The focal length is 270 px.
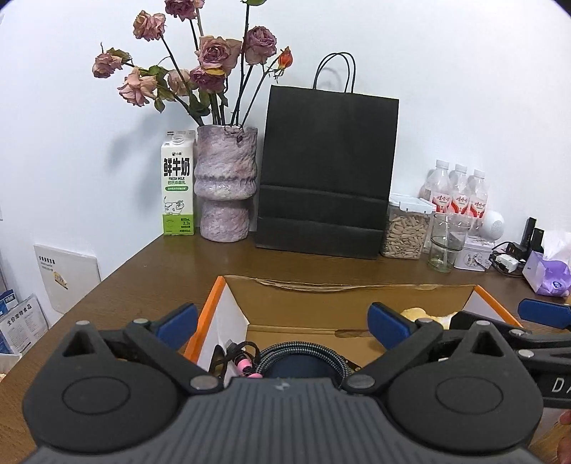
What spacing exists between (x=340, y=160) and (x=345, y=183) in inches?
1.82

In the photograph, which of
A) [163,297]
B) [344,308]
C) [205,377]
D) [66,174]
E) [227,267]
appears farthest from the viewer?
[66,174]

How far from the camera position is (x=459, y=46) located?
448 millimetres

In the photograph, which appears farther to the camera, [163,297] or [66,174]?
[66,174]

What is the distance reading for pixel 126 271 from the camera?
0.406 metres

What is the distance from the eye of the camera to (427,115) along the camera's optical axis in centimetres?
53.6

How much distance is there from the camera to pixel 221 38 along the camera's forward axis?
33.3 cm

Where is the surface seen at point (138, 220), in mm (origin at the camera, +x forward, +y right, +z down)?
(694, -421, -54)

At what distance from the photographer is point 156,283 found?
0.387 meters

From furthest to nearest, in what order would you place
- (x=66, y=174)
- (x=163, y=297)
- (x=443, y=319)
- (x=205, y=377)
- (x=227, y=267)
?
1. (x=66, y=174)
2. (x=227, y=267)
3. (x=163, y=297)
4. (x=443, y=319)
5. (x=205, y=377)

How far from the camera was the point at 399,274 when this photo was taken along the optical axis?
488 mm

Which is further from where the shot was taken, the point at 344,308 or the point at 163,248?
the point at 163,248

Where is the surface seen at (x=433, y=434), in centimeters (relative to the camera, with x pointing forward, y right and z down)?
(3.6, 3.0, 3.9)

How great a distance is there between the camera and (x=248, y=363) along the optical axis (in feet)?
0.653

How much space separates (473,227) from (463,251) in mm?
109

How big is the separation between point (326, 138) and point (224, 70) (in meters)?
0.230

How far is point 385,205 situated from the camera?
505 mm

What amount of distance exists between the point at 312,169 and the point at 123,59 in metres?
0.471

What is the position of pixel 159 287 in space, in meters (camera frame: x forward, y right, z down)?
(0.377, -0.191, 0.076)

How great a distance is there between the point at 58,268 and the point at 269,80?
1034 mm

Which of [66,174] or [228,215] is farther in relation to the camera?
[66,174]

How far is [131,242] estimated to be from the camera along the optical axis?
28.41 inches

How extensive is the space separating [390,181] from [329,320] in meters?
0.319
